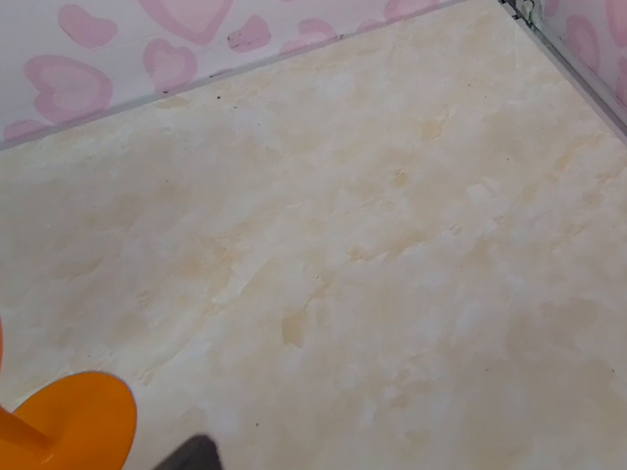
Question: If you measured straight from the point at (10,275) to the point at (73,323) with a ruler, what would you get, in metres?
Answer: Approximately 0.067 meters.

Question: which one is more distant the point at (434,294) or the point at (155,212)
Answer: The point at (155,212).

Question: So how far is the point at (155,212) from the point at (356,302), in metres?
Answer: Approximately 0.163 meters.

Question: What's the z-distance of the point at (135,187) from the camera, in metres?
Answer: Approximately 0.429 meters.

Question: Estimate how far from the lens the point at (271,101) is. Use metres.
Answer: Approximately 0.446 meters.

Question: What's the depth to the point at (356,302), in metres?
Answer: Approximately 0.319 meters.

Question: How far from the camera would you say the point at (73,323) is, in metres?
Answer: Approximately 0.373 meters.

